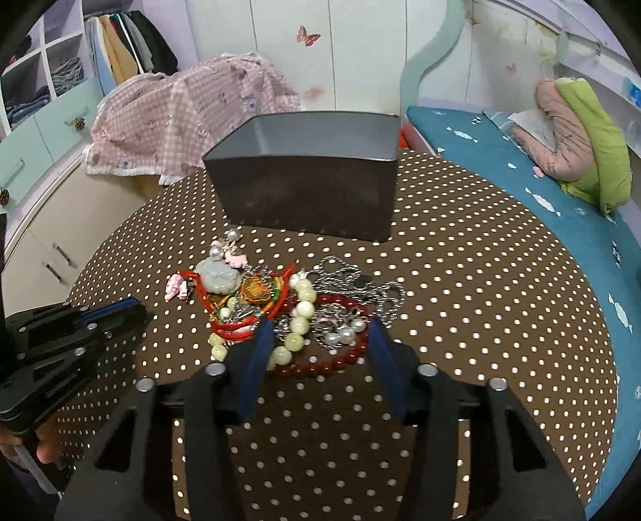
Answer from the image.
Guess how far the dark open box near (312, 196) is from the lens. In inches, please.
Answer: 6.4 inches
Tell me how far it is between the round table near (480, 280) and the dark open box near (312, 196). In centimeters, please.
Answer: 13.3 centimeters
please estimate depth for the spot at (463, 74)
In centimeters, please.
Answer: 93.0 centimeters
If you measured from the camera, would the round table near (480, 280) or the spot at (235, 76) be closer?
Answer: the round table near (480, 280)
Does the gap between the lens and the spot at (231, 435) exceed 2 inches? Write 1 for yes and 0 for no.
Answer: 1
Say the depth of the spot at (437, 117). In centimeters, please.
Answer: 103.6 centimeters
